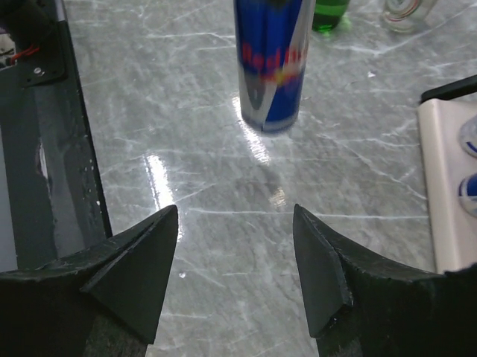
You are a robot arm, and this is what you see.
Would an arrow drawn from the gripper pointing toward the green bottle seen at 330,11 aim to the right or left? right
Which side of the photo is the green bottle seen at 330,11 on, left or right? right
